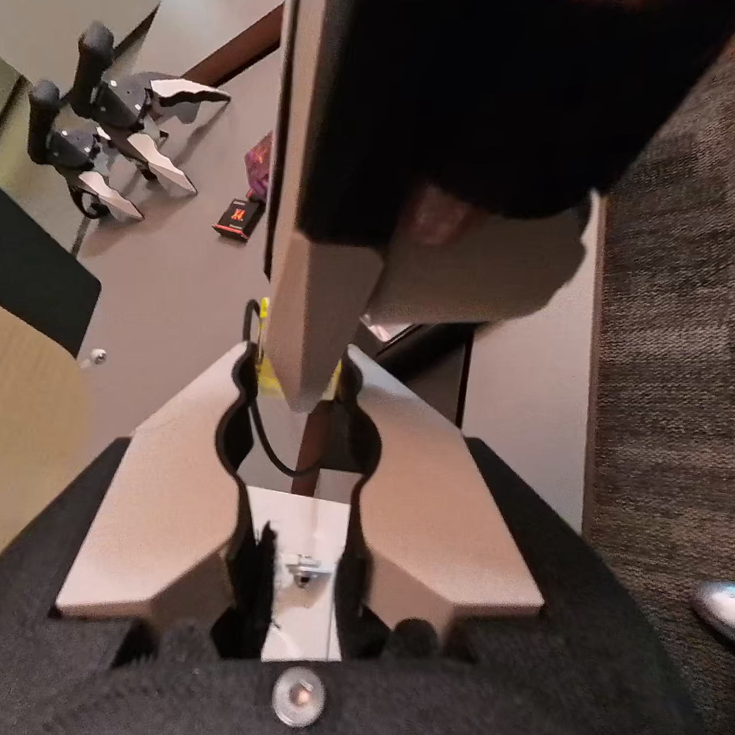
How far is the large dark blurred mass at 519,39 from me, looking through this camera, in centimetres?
Its depth is about 5.1 cm.
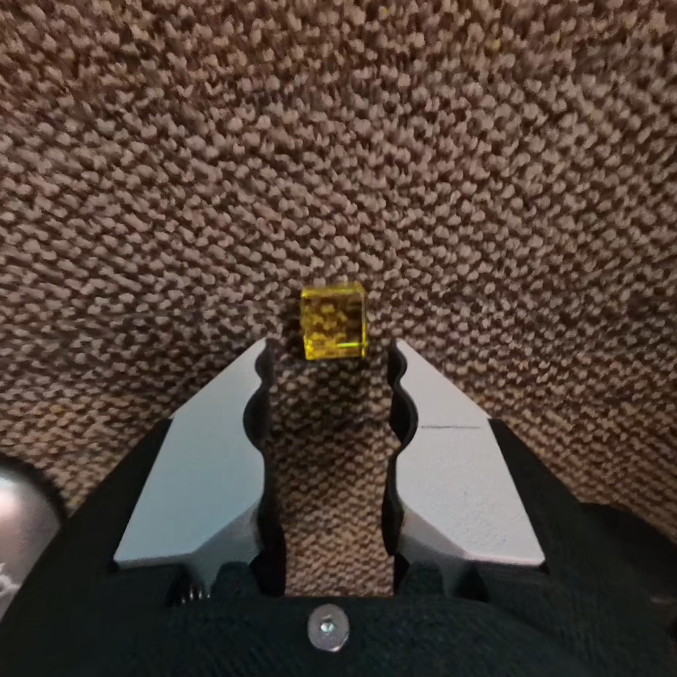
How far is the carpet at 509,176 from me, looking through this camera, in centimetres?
Its depth is about 15.6 cm.
